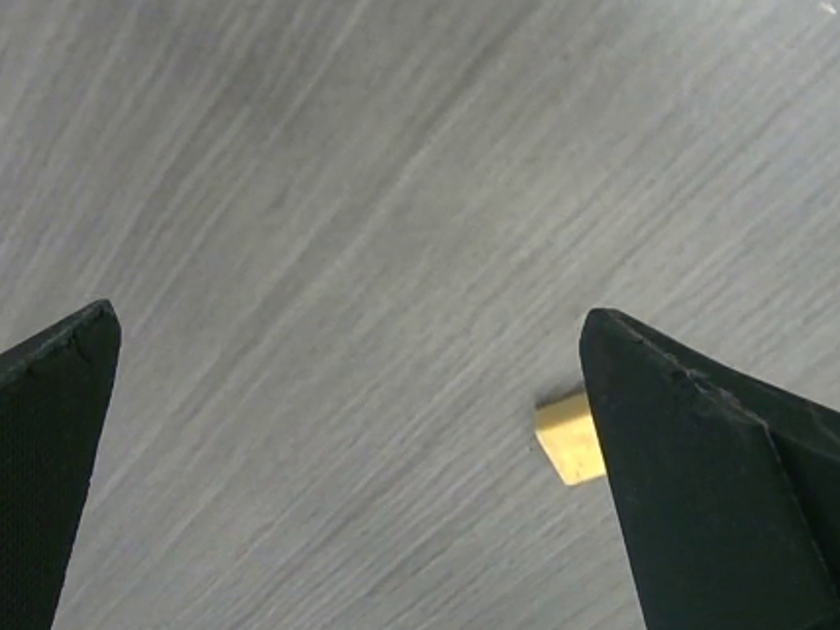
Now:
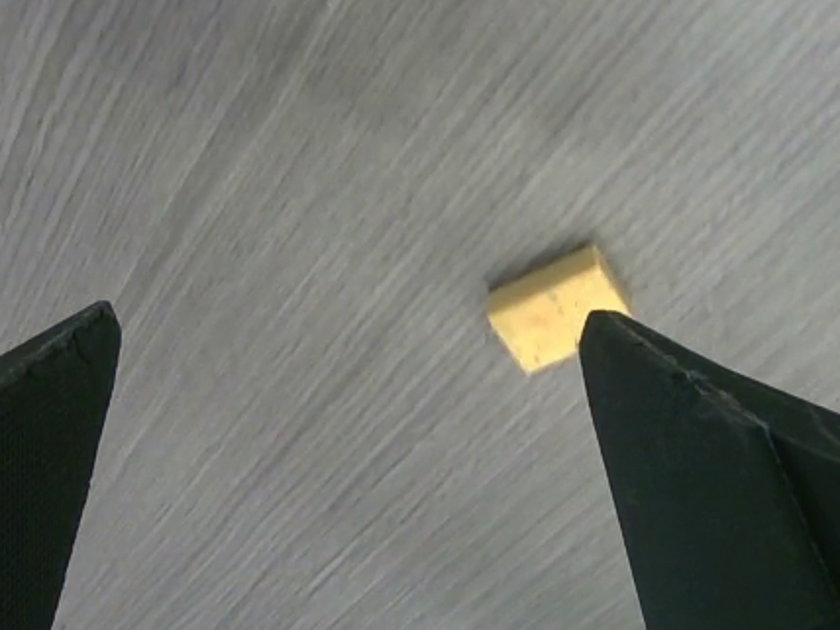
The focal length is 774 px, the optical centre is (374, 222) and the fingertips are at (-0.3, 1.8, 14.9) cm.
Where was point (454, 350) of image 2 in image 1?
[500, 456]
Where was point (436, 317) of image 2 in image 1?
[487, 426]
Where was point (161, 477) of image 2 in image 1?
[213, 551]
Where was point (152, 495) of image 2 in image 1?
[201, 566]
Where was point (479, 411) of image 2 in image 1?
[518, 514]
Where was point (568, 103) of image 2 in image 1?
[626, 247]
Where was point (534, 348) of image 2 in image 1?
[576, 464]
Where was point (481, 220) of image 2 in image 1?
[536, 344]
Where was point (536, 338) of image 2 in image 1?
[578, 455]
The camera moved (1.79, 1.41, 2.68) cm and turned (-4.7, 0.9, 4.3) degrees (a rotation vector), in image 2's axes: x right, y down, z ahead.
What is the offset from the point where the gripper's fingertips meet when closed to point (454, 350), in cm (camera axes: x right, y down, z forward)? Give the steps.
In image 1: (500, 456)
Lens distortion: small
Without the rotation = (500, 456) rotated by (4.7, -0.9, -4.3) degrees = (500, 378)
Shift in x = 500 - 454 = 46 px
Pixels from centre = 500 - 374 = 126 px
Depth = (focal length * move right - pixels from centre * move ahead) / shift = (774 * 1.79 - 126 * 2.68) / 46 = (1385.46 - 337.68) / 46 = 1047.78 / 46 = 22.8 cm
Right of the camera = (x - centre x) * depth / focal length = (454 - 374) * 22.8 / 774 = 2.4 cm
Down from the camera = (y - centre y) * depth / focal length = (350 - 222) * 22.8 / 774 = 3.8 cm
From the fingertips = (right, down, depth) - fingertips = (2.4, 3.8, 22.8) - (-0.3, 1.8, 14.9) = (2.7, 2.0, 7.9) cm
Is that point where the fingertips would close? no
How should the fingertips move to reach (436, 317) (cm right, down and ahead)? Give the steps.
In image 1: (487, 426)
Lens distortion: small
Without the rotation = (487, 426) rotated by (4.7, -0.9, -4.3) degrees = (485, 351)
Shift in x = 485 - 436 = 49 px
Pixels from centre = 485 - 374 = 111 px
Depth = (focal length * move right - pixels from centre * move ahead) / shift = (774 * 1.79 - 111 * 2.68) / 49 = (1385.46 - 297.48) / 49 = 1087.98 / 49 = 22.2 cm
Right of the camera = (x - centre x) * depth / focal length = (436 - 374) * 22.2 / 774 = 1.8 cm
Down from the camera = (y - centre y) * depth / focal length = (317 - 222) * 22.2 / 774 = 2.7 cm
From the fingertips = (right, down, depth) - fingertips = (1.8, 2.7, 22.2) - (-0.3, 1.8, 14.9) = (2.1, 0.9, 7.3) cm
Is that point where the fingertips would close? no
